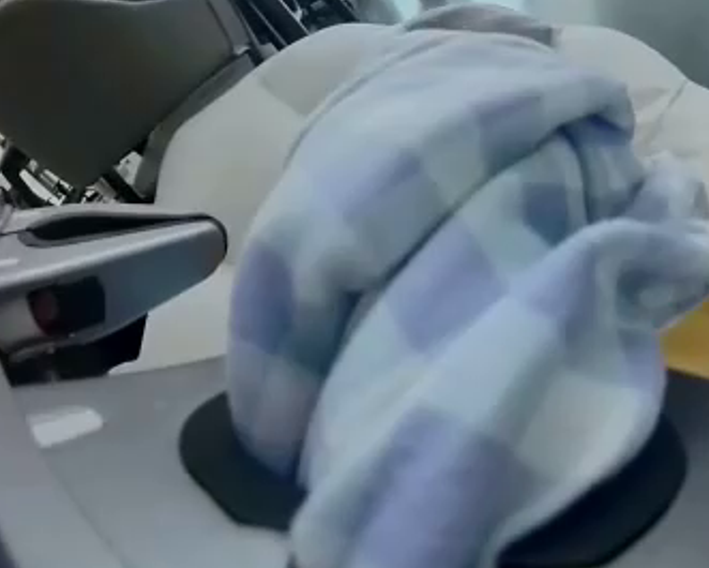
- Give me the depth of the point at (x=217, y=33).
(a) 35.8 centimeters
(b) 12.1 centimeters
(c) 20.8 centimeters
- a
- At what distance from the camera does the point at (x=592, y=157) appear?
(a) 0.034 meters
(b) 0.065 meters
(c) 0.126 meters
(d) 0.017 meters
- b
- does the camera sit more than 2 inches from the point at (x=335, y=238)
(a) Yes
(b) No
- a
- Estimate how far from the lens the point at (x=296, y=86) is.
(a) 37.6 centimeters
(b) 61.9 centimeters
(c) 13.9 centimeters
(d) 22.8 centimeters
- a
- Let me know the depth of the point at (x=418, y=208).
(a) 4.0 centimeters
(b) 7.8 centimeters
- b
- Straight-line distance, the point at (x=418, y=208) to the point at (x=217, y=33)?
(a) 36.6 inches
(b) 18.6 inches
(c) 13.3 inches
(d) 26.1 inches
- b
